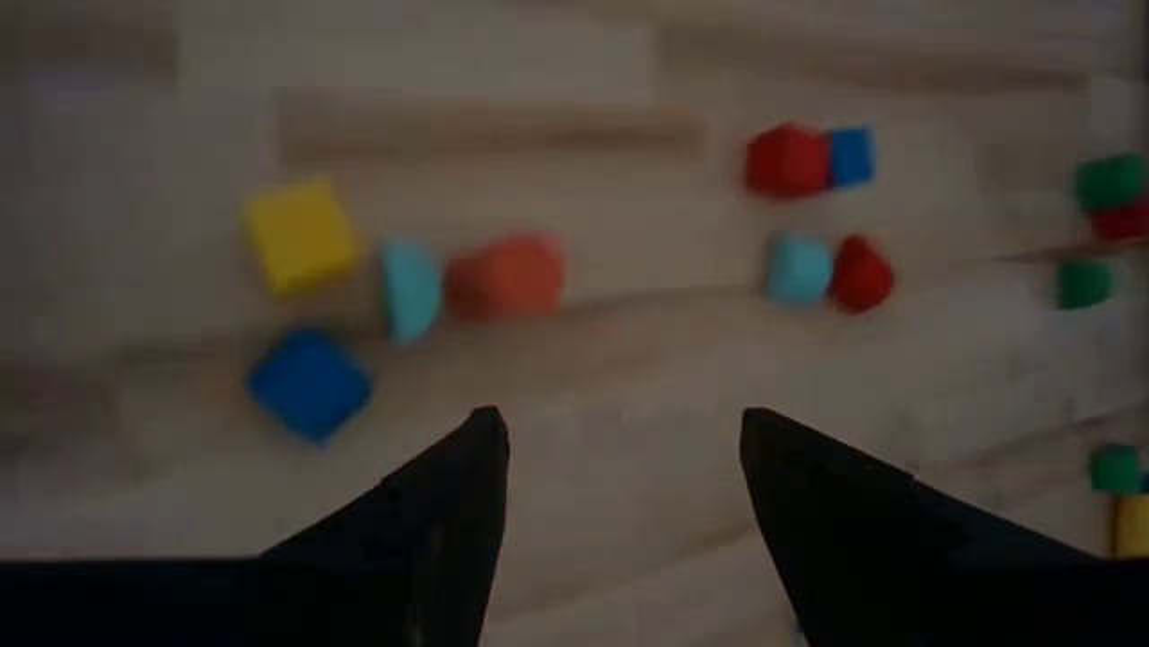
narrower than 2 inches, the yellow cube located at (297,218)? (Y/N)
Y
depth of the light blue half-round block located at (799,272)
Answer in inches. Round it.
12 inches
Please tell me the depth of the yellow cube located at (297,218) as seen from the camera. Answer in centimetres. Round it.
20 centimetres
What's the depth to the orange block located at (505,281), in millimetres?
197 millimetres
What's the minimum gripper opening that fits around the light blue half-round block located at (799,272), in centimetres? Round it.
4 centimetres
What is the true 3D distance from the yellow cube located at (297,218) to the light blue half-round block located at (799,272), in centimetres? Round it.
25 centimetres
